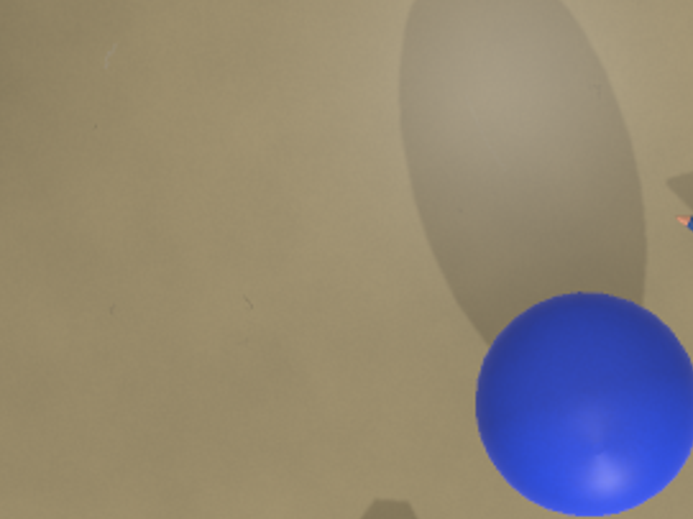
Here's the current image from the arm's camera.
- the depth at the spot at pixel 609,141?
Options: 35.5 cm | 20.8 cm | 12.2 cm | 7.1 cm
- 20.8 cm
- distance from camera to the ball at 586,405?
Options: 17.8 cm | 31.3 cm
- 17.8 cm
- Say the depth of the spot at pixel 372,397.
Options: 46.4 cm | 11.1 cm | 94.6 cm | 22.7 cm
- 22.7 cm
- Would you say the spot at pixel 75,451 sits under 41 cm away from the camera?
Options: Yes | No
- Yes
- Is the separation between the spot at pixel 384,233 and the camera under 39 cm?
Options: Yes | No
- Yes
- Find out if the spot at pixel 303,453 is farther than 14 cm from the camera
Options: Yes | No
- Yes
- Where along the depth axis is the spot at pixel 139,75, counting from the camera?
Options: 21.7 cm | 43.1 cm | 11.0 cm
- 21.7 cm
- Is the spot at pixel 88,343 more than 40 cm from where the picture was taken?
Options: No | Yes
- No
